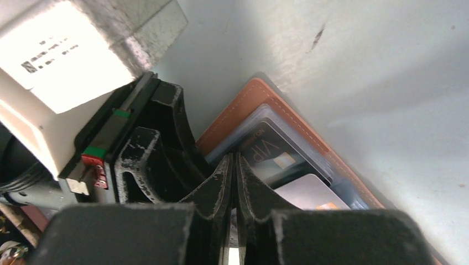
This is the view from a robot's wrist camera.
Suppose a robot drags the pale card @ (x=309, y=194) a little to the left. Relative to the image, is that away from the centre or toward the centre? toward the centre
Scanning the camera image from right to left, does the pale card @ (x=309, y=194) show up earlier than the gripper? yes
